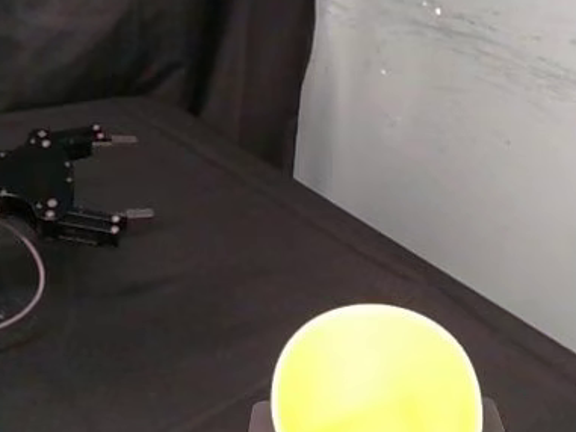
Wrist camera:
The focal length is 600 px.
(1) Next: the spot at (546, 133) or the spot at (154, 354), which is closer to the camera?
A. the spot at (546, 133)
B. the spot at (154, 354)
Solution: B
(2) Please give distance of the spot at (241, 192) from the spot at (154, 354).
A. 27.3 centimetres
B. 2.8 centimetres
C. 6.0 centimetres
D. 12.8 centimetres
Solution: A
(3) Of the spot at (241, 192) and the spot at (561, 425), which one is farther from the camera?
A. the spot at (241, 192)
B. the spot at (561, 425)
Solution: A
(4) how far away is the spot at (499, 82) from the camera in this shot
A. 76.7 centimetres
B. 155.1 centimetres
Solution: A
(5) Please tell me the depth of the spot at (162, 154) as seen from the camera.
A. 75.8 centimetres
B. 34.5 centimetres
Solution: A
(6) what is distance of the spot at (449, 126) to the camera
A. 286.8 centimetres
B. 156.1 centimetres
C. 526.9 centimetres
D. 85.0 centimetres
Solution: D
